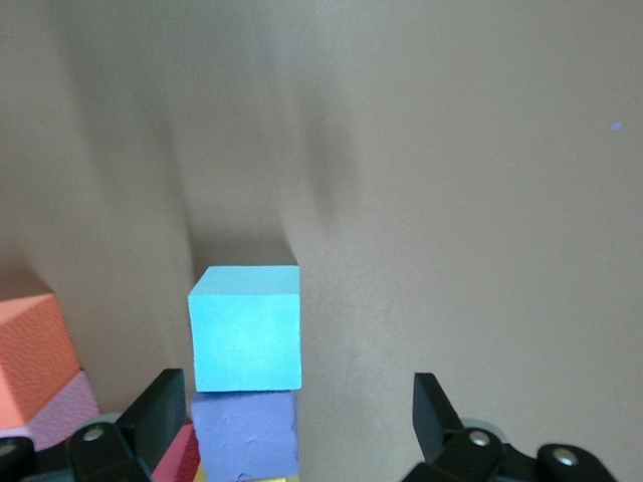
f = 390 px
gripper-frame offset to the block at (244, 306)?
1.2 inches left, 1.1 inches up and 1.3 inches forward.
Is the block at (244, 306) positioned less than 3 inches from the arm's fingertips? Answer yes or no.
Yes.
